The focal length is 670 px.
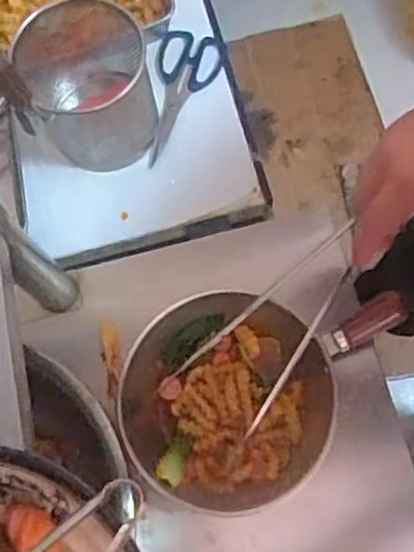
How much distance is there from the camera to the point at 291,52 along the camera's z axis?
1.618 meters

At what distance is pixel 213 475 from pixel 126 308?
8.69 inches

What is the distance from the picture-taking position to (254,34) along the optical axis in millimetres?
1610

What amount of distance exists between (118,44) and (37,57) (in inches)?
3.84

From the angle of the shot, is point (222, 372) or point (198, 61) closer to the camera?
point (222, 372)

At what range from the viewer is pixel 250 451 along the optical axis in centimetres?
62.9

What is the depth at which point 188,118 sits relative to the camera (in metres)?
0.814

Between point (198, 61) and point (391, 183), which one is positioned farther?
point (198, 61)

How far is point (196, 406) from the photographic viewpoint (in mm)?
640

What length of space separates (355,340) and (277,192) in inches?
37.16

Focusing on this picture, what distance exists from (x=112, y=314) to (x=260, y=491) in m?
0.264

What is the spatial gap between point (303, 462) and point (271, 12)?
50.79 inches

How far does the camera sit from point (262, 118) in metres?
1.551

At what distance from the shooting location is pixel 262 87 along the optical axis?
1.573m

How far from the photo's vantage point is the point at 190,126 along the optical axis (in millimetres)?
815

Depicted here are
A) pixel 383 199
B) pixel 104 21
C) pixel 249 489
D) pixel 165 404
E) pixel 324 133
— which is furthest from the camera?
pixel 324 133

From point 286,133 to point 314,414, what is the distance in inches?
40.42

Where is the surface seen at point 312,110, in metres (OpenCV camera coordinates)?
(0.255, -0.402, 1.583)

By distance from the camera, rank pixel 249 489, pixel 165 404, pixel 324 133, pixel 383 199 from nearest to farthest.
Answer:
pixel 383 199 → pixel 249 489 → pixel 165 404 → pixel 324 133

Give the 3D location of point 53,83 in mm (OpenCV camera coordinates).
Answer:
(-186, -234, 803)

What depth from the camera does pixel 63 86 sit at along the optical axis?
2.653 feet

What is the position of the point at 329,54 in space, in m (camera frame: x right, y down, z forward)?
(0.306, -0.552, 1.611)

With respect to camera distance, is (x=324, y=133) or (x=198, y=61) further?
(x=324, y=133)
